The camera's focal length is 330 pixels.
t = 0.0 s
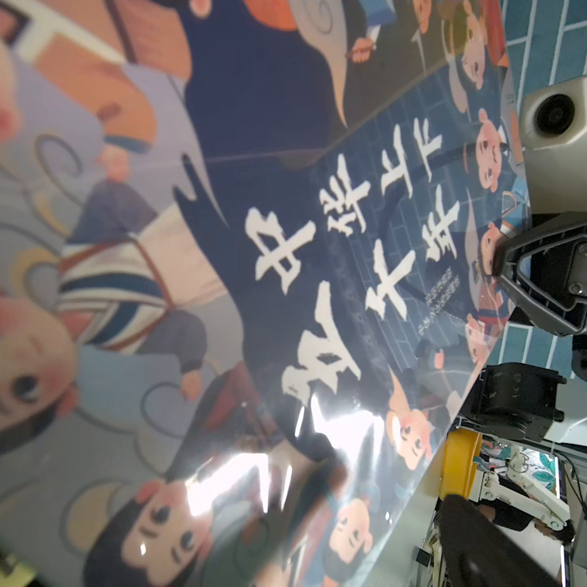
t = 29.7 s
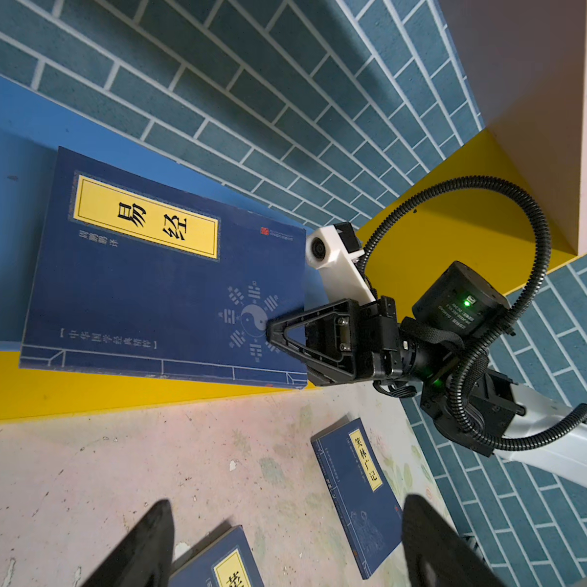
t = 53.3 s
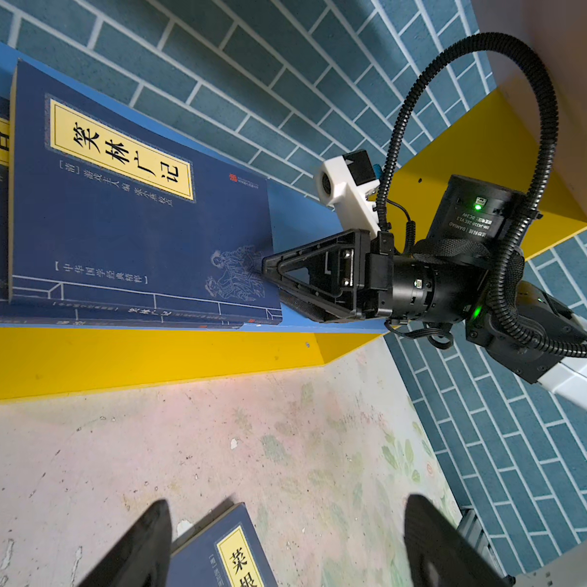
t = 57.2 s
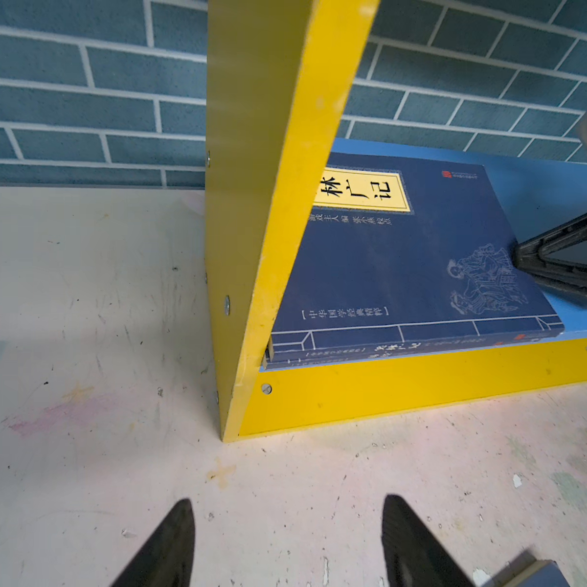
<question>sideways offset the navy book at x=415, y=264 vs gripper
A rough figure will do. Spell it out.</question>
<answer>right: seventy-eight millimetres</answer>
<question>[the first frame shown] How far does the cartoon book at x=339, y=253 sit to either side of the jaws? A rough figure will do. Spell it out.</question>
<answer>right: fifteen millimetres</answer>
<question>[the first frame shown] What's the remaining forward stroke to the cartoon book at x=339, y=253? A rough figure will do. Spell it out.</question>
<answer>twenty-five millimetres</answer>
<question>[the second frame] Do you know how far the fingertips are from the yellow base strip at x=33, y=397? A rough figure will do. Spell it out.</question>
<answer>two hundred eighty-six millimetres</answer>
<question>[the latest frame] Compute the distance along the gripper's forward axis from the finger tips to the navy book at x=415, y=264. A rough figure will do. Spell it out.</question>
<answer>one hundred twenty-four millimetres</answer>
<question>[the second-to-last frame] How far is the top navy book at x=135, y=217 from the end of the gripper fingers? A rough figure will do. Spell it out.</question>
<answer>one hundred ninety-nine millimetres</answer>
